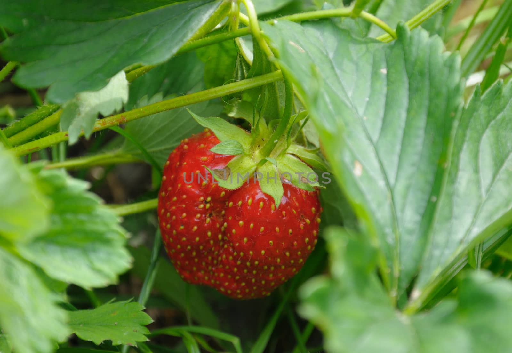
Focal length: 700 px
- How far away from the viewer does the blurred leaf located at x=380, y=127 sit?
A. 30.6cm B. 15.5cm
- B
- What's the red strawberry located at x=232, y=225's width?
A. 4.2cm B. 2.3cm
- A
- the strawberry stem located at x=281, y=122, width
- 0.2cm
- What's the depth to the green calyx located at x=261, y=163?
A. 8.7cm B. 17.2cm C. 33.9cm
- B
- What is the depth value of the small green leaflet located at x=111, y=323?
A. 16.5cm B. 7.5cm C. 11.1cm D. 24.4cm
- A
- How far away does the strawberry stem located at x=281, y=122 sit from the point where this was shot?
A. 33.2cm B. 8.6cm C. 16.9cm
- C
